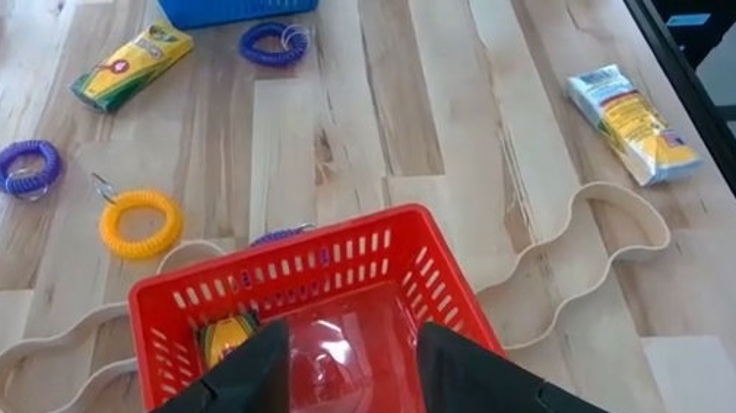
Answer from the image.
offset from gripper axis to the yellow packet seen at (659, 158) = 209 millimetres to the right and 19 millimetres up
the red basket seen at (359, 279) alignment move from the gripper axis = 18 millimetres to the right and 45 millimetres down
